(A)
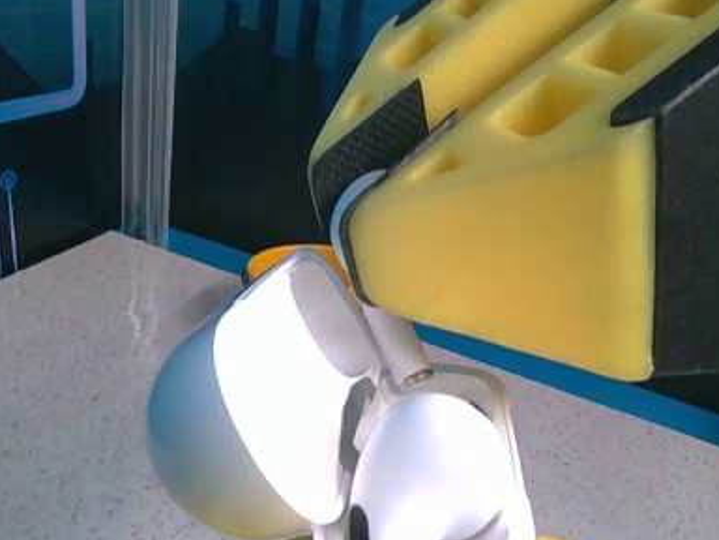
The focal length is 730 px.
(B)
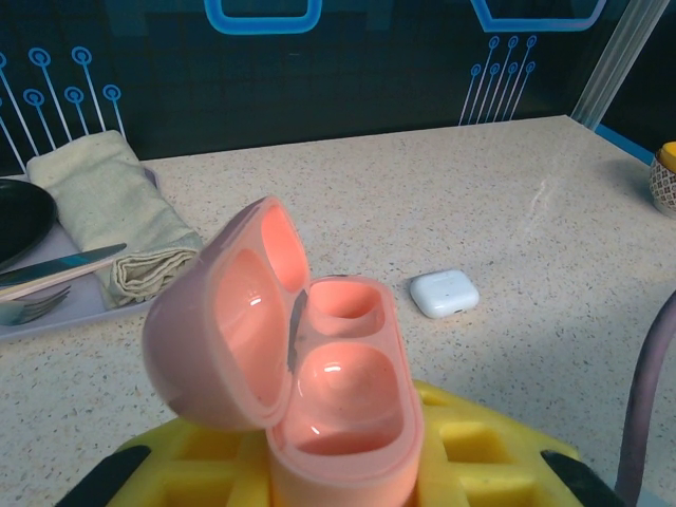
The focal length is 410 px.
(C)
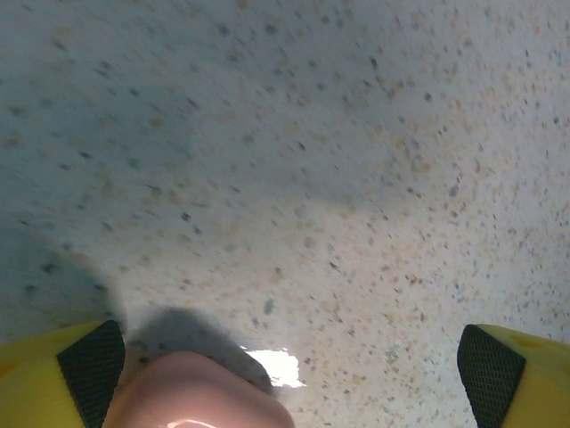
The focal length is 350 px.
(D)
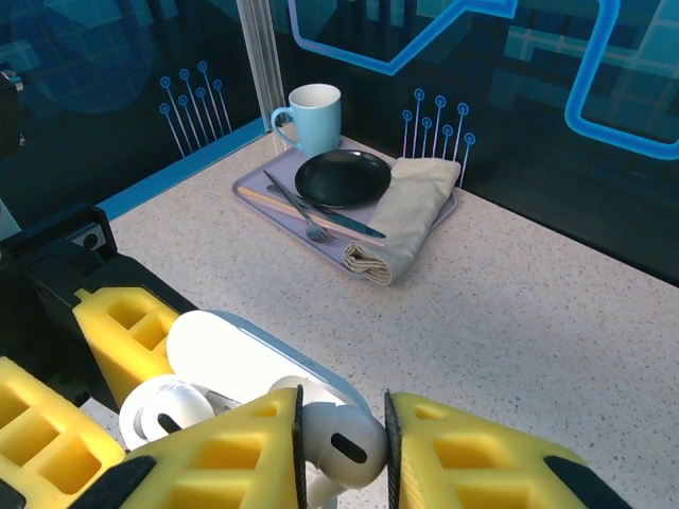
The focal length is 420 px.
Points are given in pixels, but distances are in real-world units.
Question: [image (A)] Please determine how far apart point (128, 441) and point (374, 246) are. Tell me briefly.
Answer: approx 47.9 cm

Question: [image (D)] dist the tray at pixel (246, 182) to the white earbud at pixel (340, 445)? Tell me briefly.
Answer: Roughly 63.9 cm in a straight line.

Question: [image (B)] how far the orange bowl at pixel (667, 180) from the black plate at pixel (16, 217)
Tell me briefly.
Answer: Approximately 72.8 cm.

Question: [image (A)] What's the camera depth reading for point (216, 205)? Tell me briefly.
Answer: It's 83.9 cm away.

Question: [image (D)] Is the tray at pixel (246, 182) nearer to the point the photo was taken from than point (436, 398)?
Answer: no

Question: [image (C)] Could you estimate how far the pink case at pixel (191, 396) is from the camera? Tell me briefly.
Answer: Close to 9.1 cm.

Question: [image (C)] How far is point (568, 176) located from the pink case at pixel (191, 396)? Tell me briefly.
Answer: About 18.7 cm.

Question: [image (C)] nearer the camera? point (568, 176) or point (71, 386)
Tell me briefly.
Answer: Point (71, 386), it seems.

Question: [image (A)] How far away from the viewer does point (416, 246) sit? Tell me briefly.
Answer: Roughly 9.0 cm.

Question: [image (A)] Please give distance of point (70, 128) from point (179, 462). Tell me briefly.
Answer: I'd say 74.2 cm.

